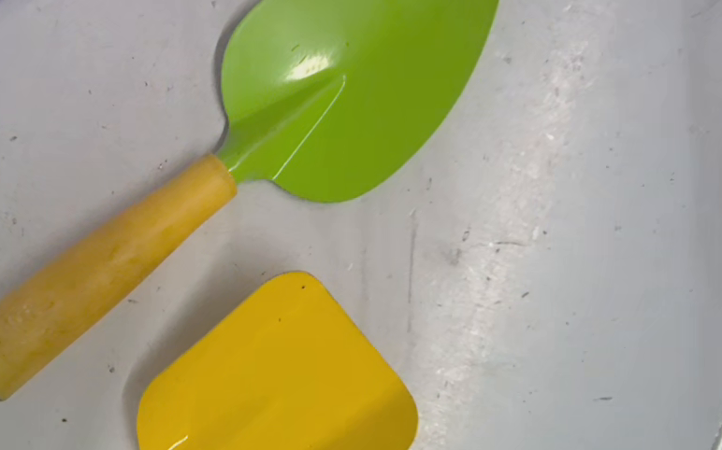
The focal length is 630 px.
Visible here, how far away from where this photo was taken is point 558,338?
0.25 metres

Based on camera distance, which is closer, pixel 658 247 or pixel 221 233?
pixel 221 233

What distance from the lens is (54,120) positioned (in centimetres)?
20.2

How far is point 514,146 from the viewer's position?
24.8 cm

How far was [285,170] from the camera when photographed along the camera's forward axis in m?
0.22

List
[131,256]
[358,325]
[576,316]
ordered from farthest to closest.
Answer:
[576,316] → [358,325] → [131,256]

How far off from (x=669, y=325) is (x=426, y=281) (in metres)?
0.09

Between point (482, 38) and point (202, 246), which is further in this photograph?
point (482, 38)

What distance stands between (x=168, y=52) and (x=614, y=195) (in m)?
0.17

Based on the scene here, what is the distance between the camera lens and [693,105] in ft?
0.87

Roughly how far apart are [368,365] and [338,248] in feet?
0.13

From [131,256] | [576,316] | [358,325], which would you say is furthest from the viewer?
[576,316]

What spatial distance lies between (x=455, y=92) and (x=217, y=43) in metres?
0.09

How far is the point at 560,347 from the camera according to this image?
0.832 feet

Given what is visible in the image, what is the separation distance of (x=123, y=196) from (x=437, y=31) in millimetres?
121

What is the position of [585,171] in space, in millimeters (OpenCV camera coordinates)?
(74, -18, 255)

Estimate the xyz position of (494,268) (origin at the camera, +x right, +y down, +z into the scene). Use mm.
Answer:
(43, 14, 246)

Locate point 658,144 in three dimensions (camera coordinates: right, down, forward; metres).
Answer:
(0.099, -0.027, 0.262)

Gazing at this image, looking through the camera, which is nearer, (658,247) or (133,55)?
(133,55)

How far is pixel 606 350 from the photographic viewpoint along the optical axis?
0.847 ft

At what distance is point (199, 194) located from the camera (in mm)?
208

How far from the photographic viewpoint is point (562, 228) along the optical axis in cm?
25.3

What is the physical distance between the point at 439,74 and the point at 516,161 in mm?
41
